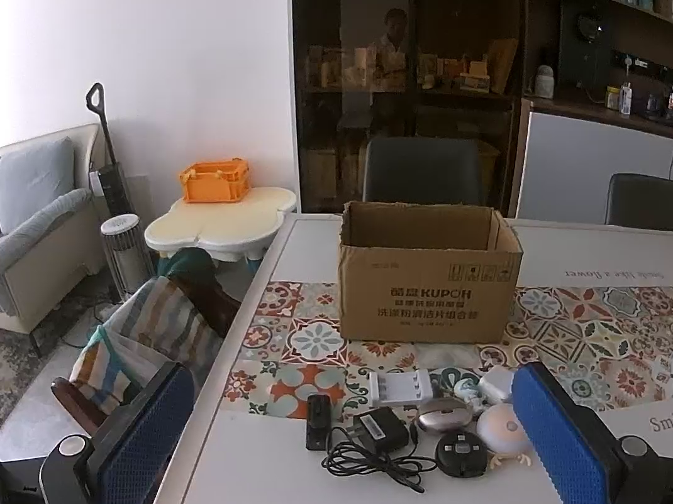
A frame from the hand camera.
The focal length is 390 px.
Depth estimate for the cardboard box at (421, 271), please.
around 47.3 cm
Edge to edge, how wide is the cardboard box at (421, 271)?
around 22.9 cm
